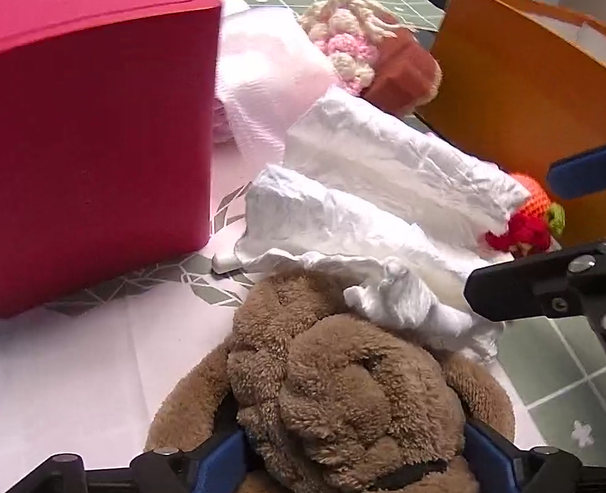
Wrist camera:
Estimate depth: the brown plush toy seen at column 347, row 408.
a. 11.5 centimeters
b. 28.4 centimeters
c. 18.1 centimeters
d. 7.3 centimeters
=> a.
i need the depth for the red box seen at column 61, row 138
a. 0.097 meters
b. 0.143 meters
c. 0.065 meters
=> b.
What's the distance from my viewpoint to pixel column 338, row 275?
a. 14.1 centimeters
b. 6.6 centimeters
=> a.
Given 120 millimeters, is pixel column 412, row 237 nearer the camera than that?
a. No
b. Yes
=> a.
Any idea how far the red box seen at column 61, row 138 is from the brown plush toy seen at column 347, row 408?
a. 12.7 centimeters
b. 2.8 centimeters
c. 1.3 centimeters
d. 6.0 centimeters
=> a.
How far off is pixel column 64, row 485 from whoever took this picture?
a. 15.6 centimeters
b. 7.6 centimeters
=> b.
